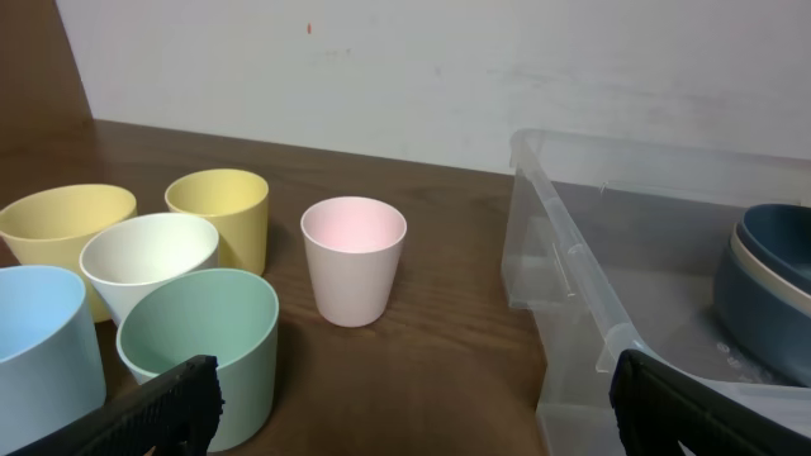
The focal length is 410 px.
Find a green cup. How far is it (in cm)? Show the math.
Position in the image: (209, 314)
Endpoints: (157, 289), (271, 398)
Size in the image = √((271 − 157)² + (398 − 289)²) = 158 px
Physical size ≈ 9.2 cm
Distance = focal length × physical size / size in the image = 410 × 9.2 / 158 = 23.9 cm
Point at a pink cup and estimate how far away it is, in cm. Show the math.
Position in the image: (352, 227)
Endpoints: (348, 197), (371, 321)
Size in the image = √((371 − 348)² + (321 − 197)²) = 126 px
Physical size ≈ 10.1 cm
Distance = focal length × physical size / size in the image = 410 × 10.1 / 126 = 32.9 cm
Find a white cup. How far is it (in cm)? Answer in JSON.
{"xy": [159, 246], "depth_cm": 29.1}
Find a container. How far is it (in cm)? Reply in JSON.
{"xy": [626, 208], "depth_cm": 38.8}
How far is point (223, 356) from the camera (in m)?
0.270
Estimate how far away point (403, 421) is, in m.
0.266
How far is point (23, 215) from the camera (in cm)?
28.6
